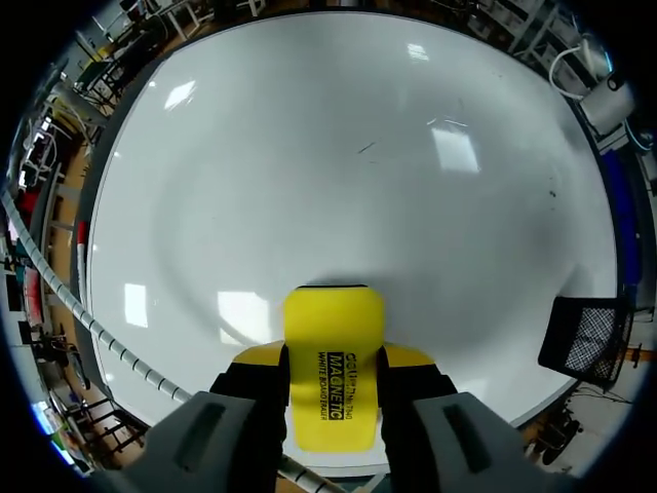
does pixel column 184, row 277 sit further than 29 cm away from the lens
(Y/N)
N
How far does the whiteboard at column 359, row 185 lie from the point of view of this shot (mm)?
140 mm
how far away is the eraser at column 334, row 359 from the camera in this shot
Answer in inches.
3.6 in
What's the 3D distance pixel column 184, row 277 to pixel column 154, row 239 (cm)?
5.1 cm
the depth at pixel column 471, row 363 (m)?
0.122 m
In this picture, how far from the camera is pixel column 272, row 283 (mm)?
133 mm
